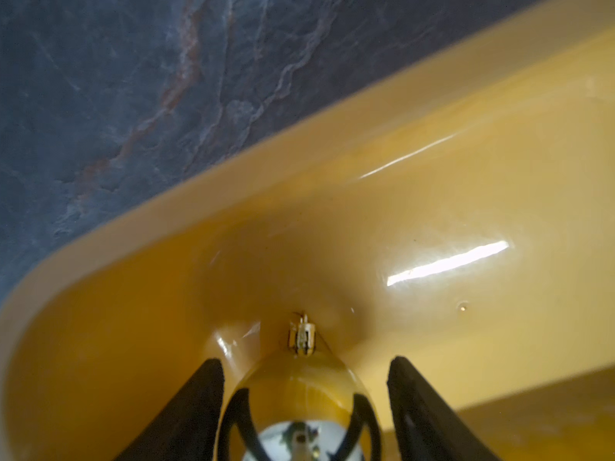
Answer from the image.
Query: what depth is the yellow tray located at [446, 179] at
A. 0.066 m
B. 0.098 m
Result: B
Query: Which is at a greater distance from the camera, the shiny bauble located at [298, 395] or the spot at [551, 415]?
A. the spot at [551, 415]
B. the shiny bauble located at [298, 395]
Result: A
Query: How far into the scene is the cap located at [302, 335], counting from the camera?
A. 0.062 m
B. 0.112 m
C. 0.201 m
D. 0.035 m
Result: B
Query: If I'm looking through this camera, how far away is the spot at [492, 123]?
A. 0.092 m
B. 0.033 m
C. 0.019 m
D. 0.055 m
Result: A
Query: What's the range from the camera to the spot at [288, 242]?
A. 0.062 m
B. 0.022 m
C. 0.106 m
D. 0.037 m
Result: C
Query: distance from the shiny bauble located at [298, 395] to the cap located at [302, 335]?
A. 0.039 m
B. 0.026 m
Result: A
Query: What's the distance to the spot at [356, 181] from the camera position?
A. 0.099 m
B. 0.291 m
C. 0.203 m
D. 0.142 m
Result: A
